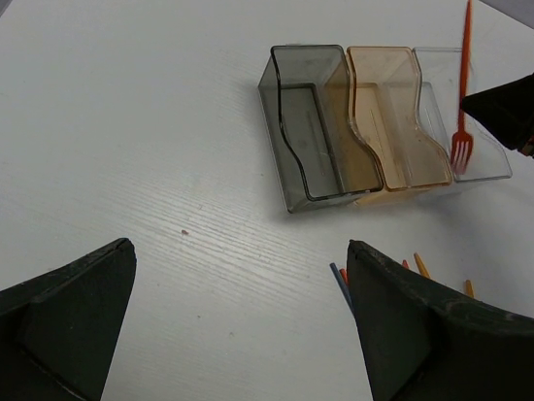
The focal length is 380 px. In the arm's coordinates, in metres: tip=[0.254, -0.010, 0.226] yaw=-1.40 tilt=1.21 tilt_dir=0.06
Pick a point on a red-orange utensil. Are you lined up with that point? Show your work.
Red-orange utensil: at (461, 139)
Where the gripper would land if lowered vertically: (182, 293)
Offset right in the picture ≈ 0.296 m
Offset up in the picture ≈ 0.173 m
Picture right, in the arm's axes = (cos(yaw), sin(yaw)) = (cos(-1.40), sin(-1.40)) = (0.170, -0.985)
Picture up, in the arm's axes = (-sin(yaw), cos(yaw)) = (0.985, 0.170)
Move = offset right * picture right + offset up * picture up = 0.296 * (0.170, -0.985) + 0.173 * (0.985, 0.170) = (0.221, -0.262) m
Target = tip + move = (0.254, -0.010) + (0.221, -0.262) = (0.475, -0.272) m
Distance to move = sqrt(0.221^2 + (-0.262)^2) = 0.343 m
Lined up (within 0.02 m)? 0.343 >= 0.02, so no
